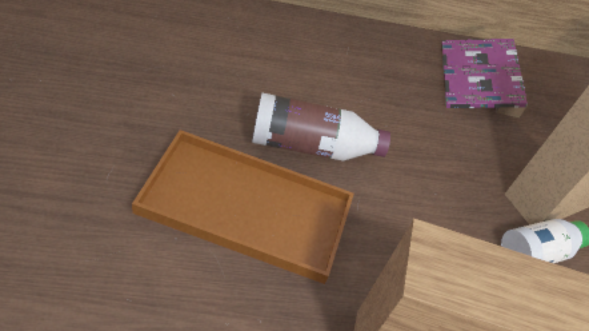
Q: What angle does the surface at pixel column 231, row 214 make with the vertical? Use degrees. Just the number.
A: 90
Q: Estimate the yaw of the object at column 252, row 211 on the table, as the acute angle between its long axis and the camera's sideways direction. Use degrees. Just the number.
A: 17
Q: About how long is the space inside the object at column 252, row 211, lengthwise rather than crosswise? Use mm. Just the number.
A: 191
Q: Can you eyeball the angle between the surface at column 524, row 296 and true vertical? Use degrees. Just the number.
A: 90
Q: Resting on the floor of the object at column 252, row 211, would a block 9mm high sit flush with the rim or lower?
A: yes
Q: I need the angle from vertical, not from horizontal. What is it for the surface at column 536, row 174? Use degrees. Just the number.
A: 0
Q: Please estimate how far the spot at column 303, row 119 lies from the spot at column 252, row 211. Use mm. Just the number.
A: 113
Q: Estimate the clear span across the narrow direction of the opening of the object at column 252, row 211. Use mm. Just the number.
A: 100
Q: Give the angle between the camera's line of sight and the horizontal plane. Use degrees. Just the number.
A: 49
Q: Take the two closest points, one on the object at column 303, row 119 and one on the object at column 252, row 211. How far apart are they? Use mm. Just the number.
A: 18
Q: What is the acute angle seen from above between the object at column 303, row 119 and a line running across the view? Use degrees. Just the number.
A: 6
